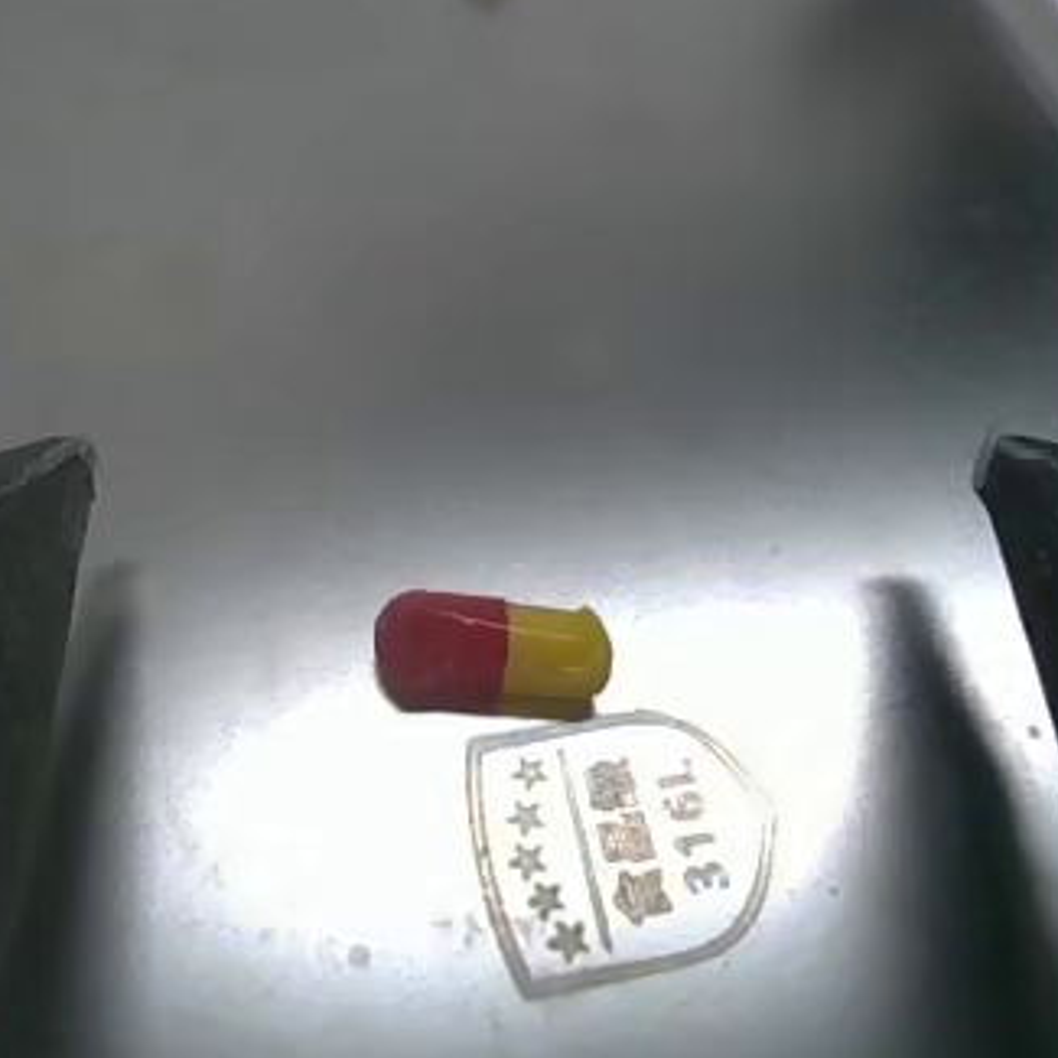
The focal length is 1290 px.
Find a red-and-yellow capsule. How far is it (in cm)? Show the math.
Position in the image: (450, 649)
Endpoints: (374, 646), (608, 660)
Apparent size = √((608 − 374)² + (660 − 646)²) = 234 px
Physical size ≈ 1.9 cm
Depth = focal length × physical size ÷ apparent size = 1290 × 1.9 ÷ 234 = 10.5 cm
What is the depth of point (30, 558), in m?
0.087
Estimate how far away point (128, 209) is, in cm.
14.1
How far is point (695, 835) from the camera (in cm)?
10.0
